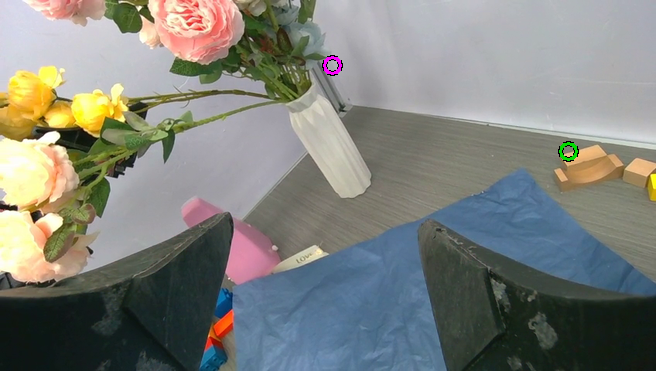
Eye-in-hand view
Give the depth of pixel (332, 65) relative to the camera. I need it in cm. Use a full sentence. The picture puts pixel (332, 65) at a depth of 87.6 cm.
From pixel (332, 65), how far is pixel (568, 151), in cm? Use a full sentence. A straight line from pixel (332, 65) to pixel (568, 151) would be 57.6 cm long.
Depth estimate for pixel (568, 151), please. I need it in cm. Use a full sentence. In this image, the depth of pixel (568, 151) is roughly 52.3 cm.
